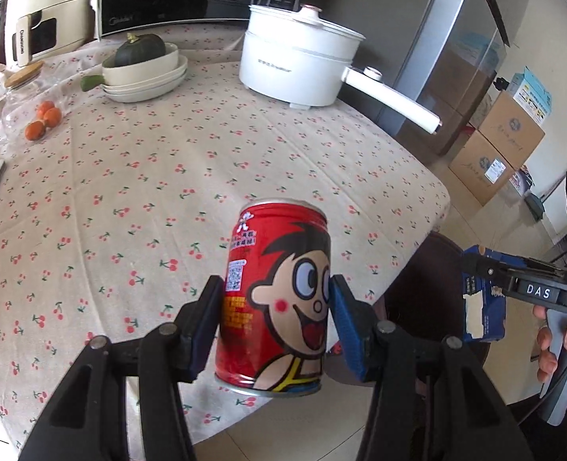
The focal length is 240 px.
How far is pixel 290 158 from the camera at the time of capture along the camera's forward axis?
0.320 metres

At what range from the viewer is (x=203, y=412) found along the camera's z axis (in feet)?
0.478

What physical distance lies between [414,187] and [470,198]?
105.8 cm

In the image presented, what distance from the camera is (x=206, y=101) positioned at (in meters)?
0.364

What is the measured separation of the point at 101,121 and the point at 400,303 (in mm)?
683

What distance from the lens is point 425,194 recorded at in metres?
0.358

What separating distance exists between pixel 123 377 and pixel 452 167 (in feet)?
5.028

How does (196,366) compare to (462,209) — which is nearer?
(196,366)

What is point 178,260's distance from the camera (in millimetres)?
208

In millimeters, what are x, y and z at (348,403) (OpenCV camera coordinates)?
(148, 384, 429)

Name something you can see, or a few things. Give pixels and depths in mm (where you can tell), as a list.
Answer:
- blue box (482,311)
- red drink can (280,288): 94 mm
- dark squash (140,50): 275 mm

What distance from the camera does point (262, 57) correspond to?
0.350 m

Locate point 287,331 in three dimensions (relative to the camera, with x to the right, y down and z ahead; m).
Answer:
(0.002, 0.039, 0.088)

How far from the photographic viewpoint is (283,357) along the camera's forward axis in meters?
0.084

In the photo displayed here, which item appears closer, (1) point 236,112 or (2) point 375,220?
(2) point 375,220

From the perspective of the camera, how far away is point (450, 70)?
1.396 feet

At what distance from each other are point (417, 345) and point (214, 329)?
0.080 meters

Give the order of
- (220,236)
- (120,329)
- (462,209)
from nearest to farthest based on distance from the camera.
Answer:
1. (120,329)
2. (220,236)
3. (462,209)
